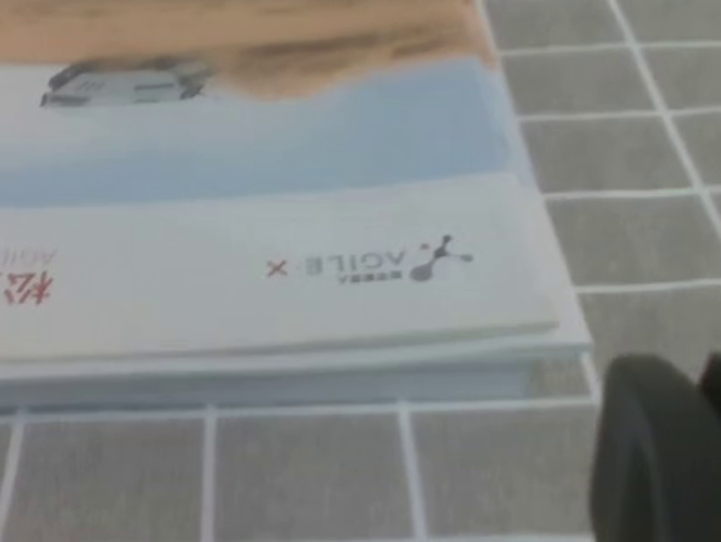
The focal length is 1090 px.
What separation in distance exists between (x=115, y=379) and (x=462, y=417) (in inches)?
3.31

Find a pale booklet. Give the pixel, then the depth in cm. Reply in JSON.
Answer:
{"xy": [169, 119], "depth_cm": 32.6}

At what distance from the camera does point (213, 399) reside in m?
0.268

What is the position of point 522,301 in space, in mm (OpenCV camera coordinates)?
(39, 7, 269)

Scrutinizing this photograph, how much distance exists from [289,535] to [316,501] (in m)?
0.011

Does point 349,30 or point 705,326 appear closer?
point 705,326

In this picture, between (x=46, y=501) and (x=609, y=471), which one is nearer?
(x=609, y=471)

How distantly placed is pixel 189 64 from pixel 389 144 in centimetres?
7.7

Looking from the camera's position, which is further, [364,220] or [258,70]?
[258,70]

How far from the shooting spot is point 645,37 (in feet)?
1.281

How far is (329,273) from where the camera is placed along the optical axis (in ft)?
0.911

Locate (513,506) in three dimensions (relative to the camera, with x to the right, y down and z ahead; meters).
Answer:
(0.034, 0.053, 0.253)

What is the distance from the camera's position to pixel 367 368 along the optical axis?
261 millimetres

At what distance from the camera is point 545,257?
0.919 feet

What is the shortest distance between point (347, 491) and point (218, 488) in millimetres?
30

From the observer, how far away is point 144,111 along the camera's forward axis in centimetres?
32.9

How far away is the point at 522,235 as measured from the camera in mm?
285

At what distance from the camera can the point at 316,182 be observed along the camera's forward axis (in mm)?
303
